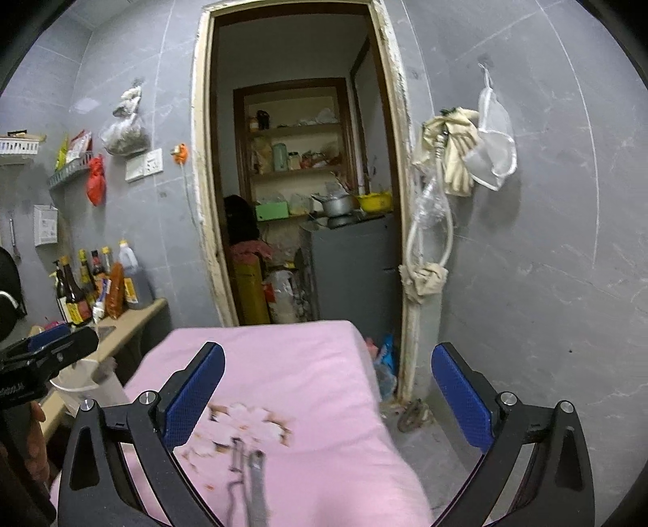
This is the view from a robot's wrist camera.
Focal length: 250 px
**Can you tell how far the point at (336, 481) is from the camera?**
roughly 201 mm

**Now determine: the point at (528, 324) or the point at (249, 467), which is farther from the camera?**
the point at (528, 324)

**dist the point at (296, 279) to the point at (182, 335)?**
roughly 1332 mm

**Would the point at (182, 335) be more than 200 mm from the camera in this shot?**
yep

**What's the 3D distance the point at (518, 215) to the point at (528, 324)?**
roughly 267 mm

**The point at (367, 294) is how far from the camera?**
roughly 1297 mm

